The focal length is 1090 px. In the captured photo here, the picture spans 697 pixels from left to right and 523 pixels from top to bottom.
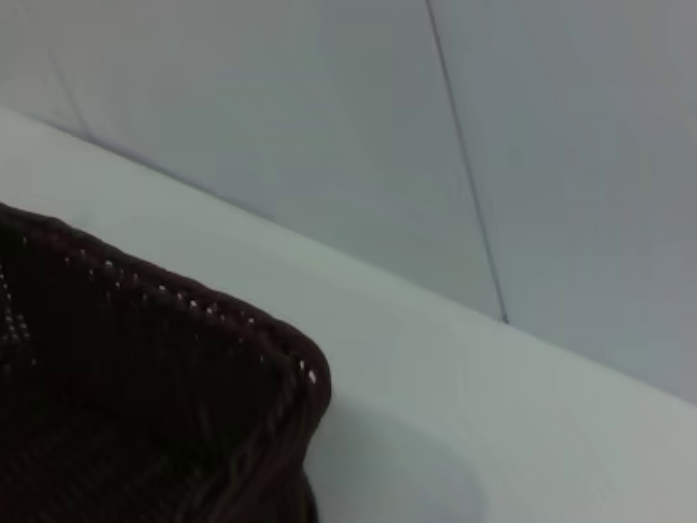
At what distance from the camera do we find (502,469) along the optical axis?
1.534 ft

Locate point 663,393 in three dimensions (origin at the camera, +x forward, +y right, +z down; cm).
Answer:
(47.8, 13.7, 5.7)

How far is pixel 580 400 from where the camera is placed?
48.7 centimetres

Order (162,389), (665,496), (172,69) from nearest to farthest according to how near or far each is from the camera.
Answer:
1. (665,496)
2. (162,389)
3. (172,69)

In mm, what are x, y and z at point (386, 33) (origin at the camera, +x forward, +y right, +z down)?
(465, 16, -97)

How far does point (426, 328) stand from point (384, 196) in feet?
0.228

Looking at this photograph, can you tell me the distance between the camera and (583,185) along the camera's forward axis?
433mm

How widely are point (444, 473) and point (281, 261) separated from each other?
0.621ft

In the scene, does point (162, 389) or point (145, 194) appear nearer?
point (162, 389)

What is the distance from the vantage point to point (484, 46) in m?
0.425

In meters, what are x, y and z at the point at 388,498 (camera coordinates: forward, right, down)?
(0.470, 0.017, 0.102)

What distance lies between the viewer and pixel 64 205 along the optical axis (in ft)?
2.376

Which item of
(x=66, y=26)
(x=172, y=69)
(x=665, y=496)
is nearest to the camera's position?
(x=665, y=496)

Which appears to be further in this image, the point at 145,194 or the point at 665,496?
the point at 145,194

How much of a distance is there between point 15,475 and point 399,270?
215 mm

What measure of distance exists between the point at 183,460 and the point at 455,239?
16.3 centimetres

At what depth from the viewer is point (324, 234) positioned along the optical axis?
60.9 centimetres

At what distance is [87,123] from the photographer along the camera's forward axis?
2.507 feet

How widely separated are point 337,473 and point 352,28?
19.7 centimetres

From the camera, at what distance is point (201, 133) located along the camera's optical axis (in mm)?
643

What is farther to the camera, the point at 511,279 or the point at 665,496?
the point at 511,279

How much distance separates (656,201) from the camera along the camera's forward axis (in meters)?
0.411

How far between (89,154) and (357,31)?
0.346m
